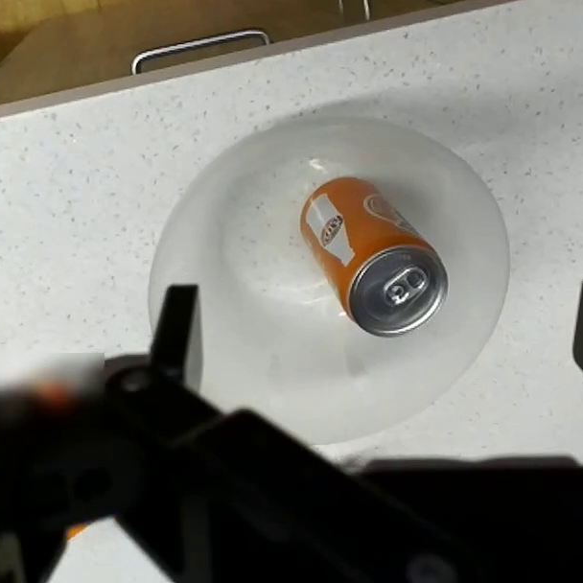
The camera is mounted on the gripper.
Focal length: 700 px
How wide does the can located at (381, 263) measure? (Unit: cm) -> Around 5.2 centimeters.
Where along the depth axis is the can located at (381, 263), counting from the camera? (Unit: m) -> Around 0.352 meters.
